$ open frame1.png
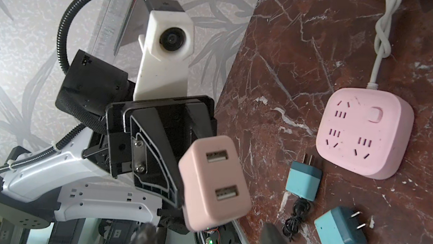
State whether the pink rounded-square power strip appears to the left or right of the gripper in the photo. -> right
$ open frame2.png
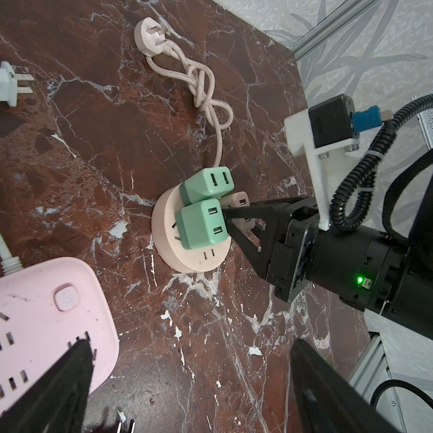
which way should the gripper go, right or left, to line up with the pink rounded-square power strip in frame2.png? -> left
